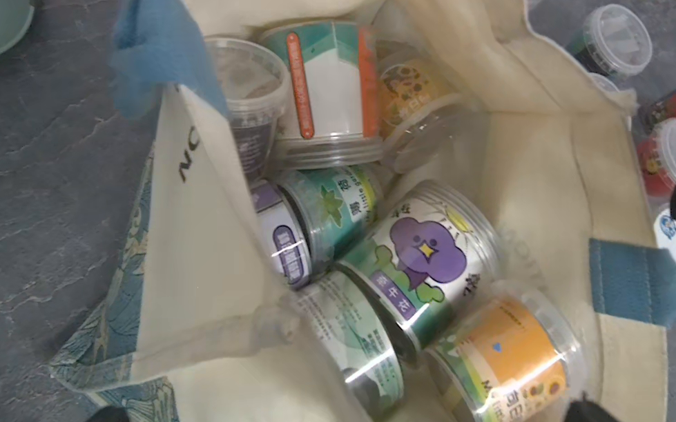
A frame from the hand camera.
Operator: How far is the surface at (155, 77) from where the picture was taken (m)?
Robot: 0.131 m
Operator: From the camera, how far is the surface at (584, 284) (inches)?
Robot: 10.3 in
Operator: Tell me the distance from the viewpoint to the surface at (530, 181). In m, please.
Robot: 0.276 m
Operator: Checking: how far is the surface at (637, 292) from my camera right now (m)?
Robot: 0.238 m
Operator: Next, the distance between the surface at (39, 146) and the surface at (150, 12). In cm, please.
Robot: 23.7 cm
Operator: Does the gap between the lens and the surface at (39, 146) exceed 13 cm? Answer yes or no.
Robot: yes
